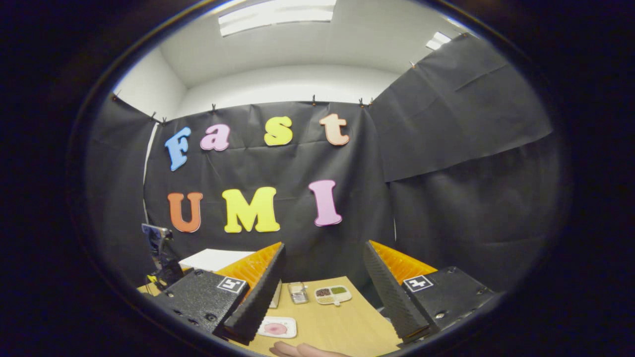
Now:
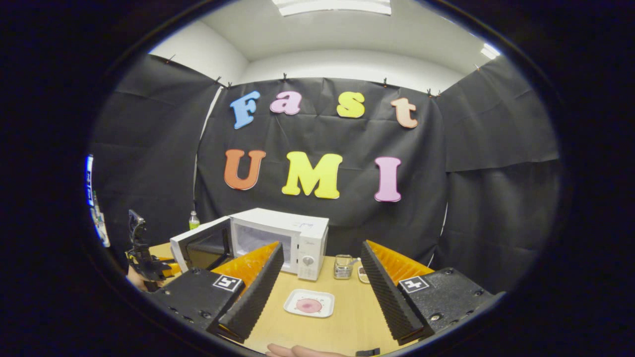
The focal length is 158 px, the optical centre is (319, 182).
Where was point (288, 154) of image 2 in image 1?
[224, 193]
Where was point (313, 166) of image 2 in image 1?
[249, 202]
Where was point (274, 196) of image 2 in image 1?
[219, 236]
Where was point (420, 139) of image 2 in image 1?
[353, 154]
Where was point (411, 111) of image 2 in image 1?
[341, 127]
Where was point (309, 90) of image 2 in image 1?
[237, 121]
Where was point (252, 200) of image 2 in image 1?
[201, 241]
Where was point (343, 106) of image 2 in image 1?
[270, 134]
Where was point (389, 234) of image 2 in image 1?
[340, 254]
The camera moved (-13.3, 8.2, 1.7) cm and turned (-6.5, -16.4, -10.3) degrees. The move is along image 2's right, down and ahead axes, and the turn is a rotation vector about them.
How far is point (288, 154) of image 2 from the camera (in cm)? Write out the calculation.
In image 1: (224, 193)
Lens distortion: too large to triangulate
Estimated depth ≈ 97.5 cm
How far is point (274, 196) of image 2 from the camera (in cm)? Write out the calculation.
In image 1: (219, 236)
Lens distortion: too large to triangulate
Estimated depth ≈ 95.1 cm
